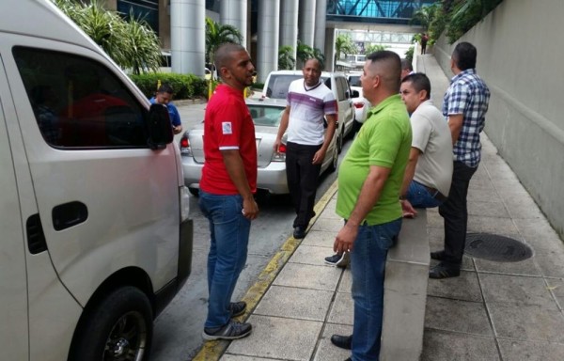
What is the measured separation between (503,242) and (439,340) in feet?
7.58

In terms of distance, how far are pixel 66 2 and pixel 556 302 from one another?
1380cm

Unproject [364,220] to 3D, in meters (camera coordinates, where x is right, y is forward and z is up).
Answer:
(0.45, 2.78, -0.22)

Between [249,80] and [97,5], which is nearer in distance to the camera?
[249,80]

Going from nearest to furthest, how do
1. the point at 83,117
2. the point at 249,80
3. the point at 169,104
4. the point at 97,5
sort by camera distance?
1. the point at 83,117
2. the point at 249,80
3. the point at 169,104
4. the point at 97,5

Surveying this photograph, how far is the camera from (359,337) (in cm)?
302

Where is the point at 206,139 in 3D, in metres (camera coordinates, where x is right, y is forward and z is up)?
(-0.48, 3.26, 0.26)

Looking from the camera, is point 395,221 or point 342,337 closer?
point 395,221

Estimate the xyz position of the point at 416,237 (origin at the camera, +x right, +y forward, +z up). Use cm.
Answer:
(86, 325, -36)

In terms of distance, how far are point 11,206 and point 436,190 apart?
2.79 meters

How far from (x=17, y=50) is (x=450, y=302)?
3416mm

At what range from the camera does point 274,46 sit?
111ft

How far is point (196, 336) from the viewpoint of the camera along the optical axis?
371cm

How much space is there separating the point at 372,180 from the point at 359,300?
2.67 ft

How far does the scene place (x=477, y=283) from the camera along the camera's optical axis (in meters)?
4.33

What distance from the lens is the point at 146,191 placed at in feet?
9.39

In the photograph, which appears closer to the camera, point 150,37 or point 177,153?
point 177,153

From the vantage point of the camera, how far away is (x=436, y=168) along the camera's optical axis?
363 centimetres

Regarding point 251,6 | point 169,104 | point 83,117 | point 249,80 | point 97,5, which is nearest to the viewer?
point 83,117

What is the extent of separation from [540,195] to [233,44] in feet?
15.7

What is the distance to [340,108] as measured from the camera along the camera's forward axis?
10.4 meters

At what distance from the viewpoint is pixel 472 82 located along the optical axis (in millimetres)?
4105

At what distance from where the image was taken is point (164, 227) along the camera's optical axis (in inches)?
121
